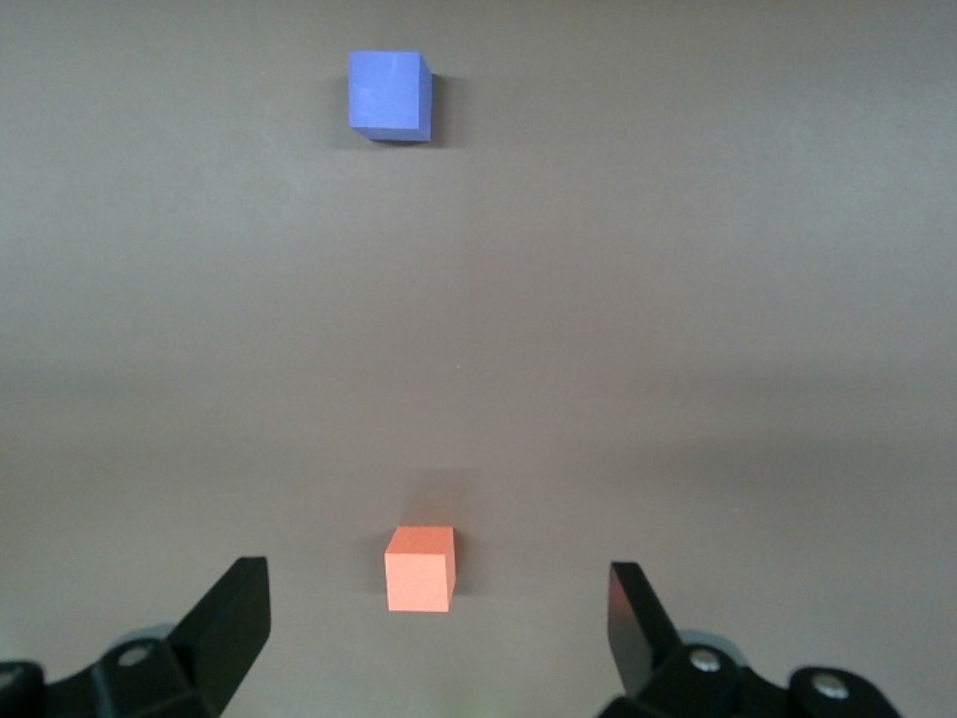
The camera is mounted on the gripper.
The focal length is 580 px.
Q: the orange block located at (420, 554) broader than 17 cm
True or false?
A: false
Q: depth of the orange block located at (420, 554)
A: 56.6 cm
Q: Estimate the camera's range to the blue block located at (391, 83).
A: 47.6 cm
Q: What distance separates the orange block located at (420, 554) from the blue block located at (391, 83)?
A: 42.9 cm
